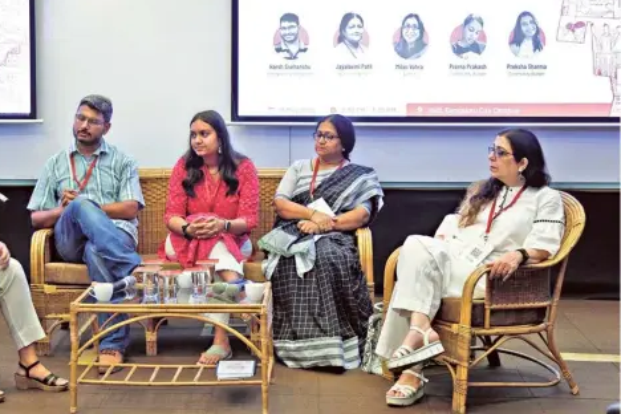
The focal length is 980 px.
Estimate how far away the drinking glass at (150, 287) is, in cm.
405.5
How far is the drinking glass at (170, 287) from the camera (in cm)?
405.1
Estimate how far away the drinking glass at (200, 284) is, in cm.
408.6
